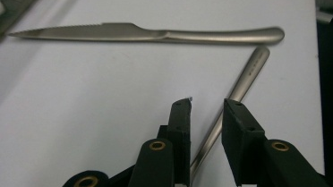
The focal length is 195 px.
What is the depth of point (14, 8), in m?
0.160
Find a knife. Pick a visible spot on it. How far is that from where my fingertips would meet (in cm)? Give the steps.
Where the fingertips would meet: pixel (207, 113), depth ~ 11.2 cm
Knife: pixel (134, 32), depth ~ 16.6 cm
Ahead = object depth - fingertip depth = 16.6 - 11.2 = 5.4 cm
Right of the fingertips ~ -5.7 cm
Down from the fingertips ~ -6.7 cm
Straight-line distance = sqrt(ahead**2 + right**2 + down**2) = sqrt(5.4**2 + (-5.7)**2 + (-6.7)**2) = 10.3 cm
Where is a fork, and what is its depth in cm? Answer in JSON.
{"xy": [241, 83], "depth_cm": 15.3}
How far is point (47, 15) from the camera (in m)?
0.173
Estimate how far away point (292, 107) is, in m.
0.148
